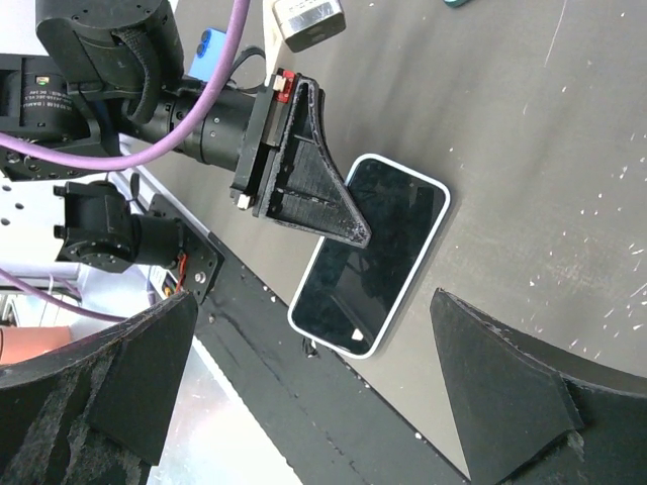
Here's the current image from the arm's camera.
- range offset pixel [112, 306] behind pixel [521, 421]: 57.1 centimeters.
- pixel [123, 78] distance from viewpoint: 24.1 centimeters.
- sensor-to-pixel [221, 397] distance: 43.6 centimeters.
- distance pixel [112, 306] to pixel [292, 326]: 42.3 centimeters.
